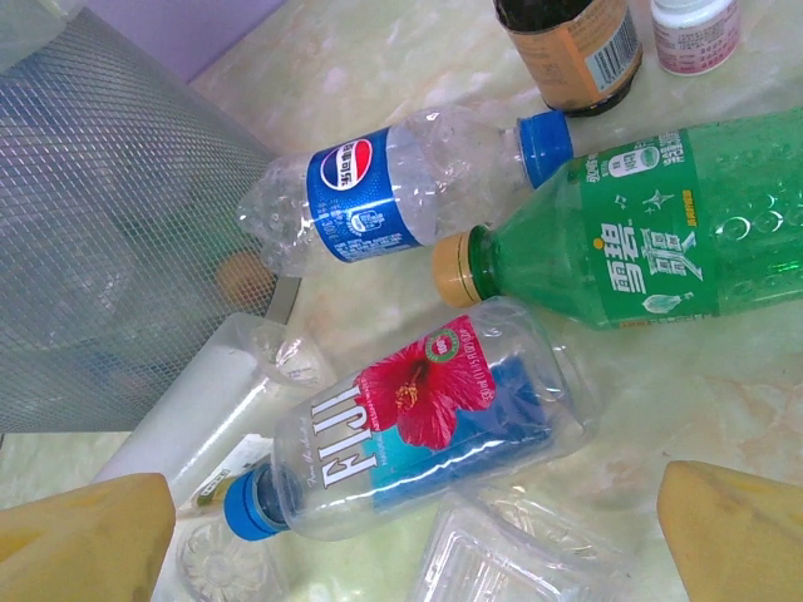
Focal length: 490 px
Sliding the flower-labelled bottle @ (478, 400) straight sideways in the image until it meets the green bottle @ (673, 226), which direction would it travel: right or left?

Right.

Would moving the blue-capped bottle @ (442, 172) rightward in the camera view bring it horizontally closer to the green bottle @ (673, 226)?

Yes.

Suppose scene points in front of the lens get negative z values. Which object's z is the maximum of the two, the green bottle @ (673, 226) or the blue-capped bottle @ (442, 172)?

The green bottle.

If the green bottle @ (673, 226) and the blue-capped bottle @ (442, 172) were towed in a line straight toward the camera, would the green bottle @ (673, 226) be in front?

Yes.

